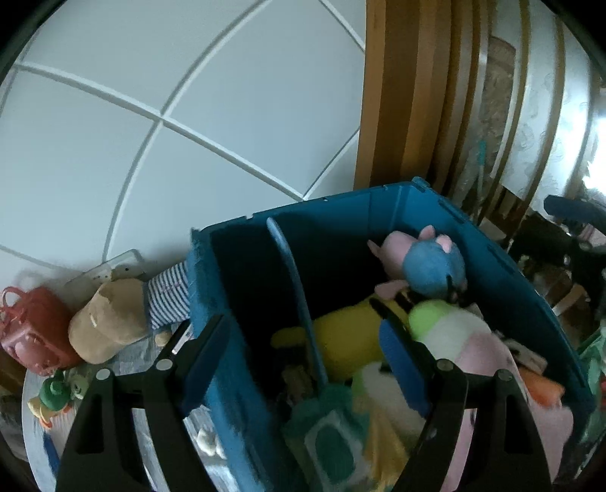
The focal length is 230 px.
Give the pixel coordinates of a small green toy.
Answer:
(57, 394)

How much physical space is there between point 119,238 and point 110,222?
4.7 cm

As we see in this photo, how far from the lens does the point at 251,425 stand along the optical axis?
143mm

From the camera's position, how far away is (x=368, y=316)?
0.32 meters

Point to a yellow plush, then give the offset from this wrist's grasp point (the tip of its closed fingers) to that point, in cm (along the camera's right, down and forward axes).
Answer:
(349, 337), offset (6.3, 7.7, 17.0)

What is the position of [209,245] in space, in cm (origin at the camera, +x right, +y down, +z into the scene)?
(-11.8, -1.2, 27.9)

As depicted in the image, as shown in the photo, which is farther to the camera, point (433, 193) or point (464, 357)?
point (433, 193)

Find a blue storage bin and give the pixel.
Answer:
(508, 276)

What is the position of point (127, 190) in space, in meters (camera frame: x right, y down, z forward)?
(-0.353, -0.132, 0.358)

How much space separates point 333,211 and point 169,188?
33.5 cm

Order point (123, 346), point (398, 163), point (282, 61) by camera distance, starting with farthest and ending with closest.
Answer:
point (398, 163) > point (123, 346) > point (282, 61)

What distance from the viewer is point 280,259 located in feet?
1.21

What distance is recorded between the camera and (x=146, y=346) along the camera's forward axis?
448 millimetres

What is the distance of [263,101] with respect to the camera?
389mm

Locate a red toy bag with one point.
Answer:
[30, 333]

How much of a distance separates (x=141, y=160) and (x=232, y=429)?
0.45m

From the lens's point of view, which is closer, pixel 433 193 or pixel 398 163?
pixel 433 193

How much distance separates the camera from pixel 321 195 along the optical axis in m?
0.64

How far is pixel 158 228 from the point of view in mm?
449

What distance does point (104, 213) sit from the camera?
0.35 meters

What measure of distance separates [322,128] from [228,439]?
1.908ft
